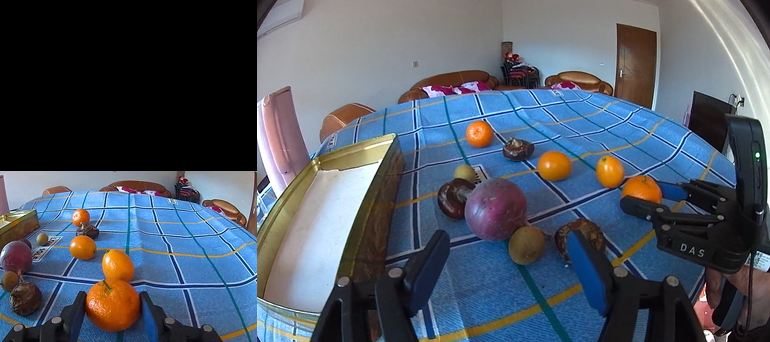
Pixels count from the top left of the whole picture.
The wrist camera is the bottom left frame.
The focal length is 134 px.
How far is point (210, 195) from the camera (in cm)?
273.0
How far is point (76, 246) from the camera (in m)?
0.183
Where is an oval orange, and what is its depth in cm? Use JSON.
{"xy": [118, 265], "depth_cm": 13.9}
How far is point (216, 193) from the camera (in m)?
2.552
